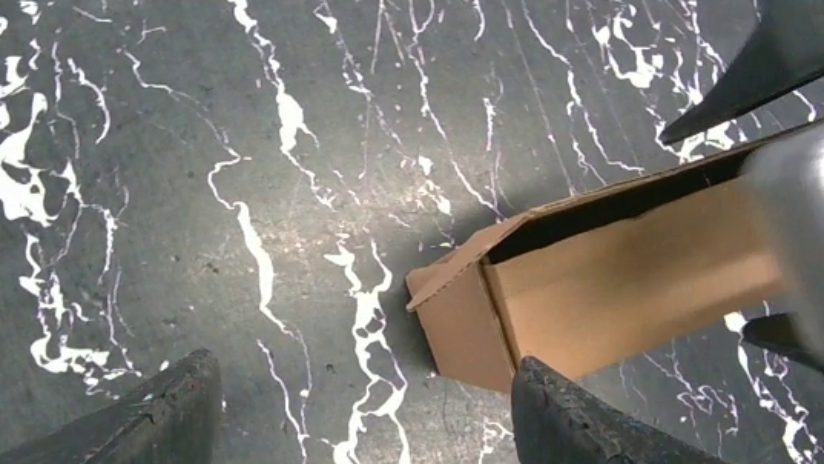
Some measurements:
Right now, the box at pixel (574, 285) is 109 mm from the gripper tips.
